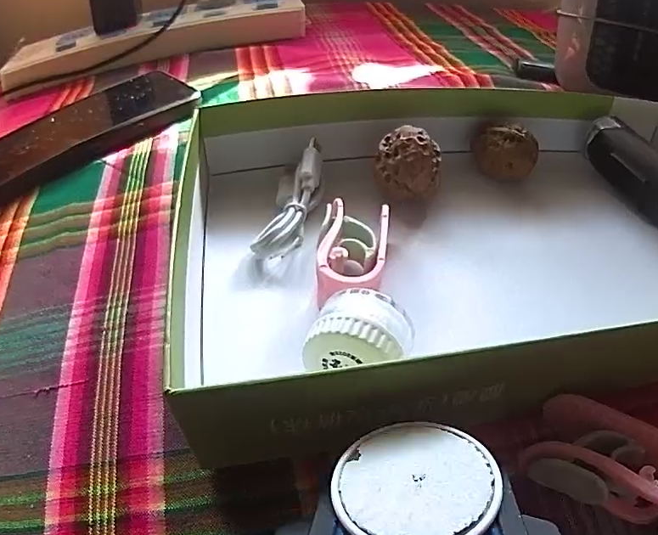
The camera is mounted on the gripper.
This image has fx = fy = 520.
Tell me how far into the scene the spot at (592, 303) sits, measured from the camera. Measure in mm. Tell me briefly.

Along the camera's viewing axis, the spot at (592, 303) is 171 millimeters out.

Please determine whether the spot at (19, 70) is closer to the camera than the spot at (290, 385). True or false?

False

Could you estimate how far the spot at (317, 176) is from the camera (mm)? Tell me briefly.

The spot at (317, 176) lies at roughly 210 millimeters from the camera.

